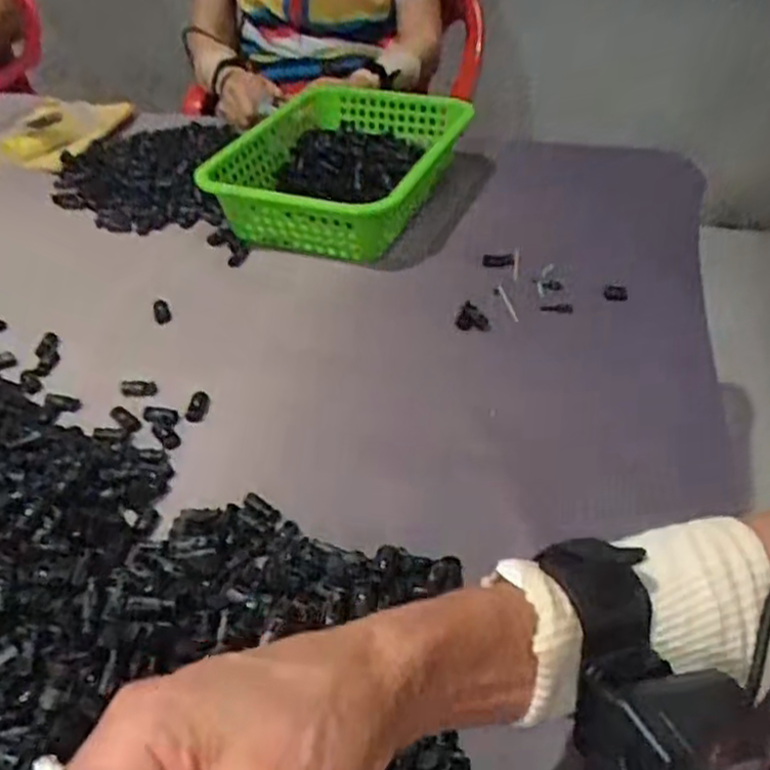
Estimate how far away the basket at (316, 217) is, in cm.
84.7
